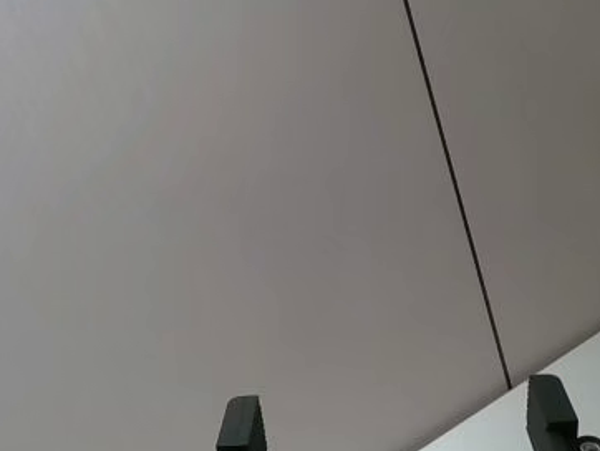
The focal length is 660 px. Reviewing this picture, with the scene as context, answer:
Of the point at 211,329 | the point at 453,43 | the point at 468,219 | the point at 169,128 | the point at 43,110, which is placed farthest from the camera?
the point at 468,219

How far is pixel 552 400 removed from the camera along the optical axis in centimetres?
16.0

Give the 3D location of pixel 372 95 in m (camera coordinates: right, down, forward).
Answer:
(0.057, -0.102, 0.506)

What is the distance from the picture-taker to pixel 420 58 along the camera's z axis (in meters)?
0.519

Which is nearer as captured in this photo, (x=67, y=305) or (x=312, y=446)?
(x=67, y=305)

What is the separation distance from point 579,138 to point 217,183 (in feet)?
1.135

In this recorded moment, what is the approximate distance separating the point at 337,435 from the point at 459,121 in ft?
0.917

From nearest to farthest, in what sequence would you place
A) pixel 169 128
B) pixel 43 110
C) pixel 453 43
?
pixel 43 110 → pixel 169 128 → pixel 453 43

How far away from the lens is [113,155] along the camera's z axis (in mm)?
443

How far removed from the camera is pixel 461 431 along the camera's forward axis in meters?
0.568

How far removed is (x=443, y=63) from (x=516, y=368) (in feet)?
0.975

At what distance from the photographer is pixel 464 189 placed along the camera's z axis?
1.819 ft

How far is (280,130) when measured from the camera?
1.586ft

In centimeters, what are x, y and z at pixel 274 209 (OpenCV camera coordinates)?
(-1.8, -1.2, 49.2)

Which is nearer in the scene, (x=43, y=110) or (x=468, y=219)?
(x=43, y=110)

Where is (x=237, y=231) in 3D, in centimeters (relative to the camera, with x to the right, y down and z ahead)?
(-4.4, 0.4, 48.4)

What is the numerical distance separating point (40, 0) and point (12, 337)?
0.696 feet

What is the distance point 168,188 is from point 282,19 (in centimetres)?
14.6

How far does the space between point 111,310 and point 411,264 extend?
23.7cm

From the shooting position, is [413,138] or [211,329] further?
[413,138]

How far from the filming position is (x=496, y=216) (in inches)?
22.48

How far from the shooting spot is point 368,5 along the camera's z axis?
492 millimetres

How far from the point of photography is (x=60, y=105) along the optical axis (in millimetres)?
426
